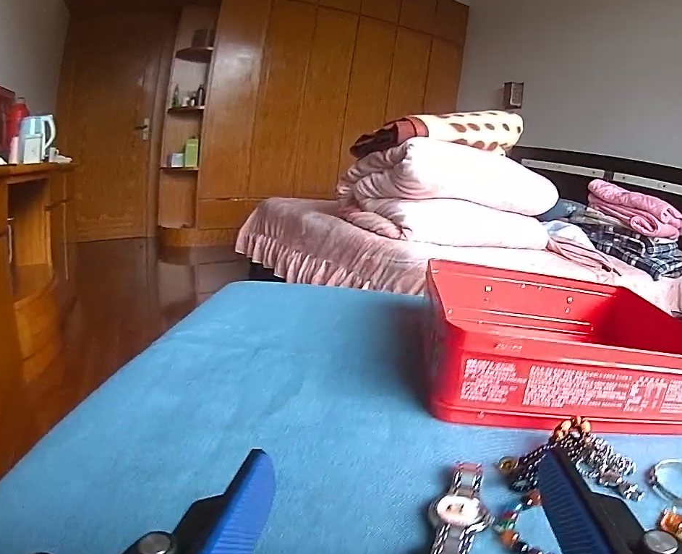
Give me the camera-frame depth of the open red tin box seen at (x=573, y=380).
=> I'd say 26.0 centimetres.
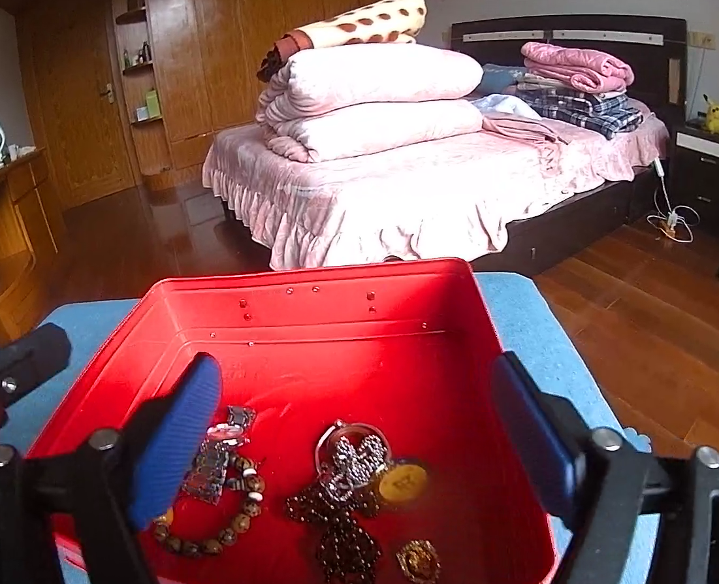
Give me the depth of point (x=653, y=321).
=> I'd say 100.0 centimetres.
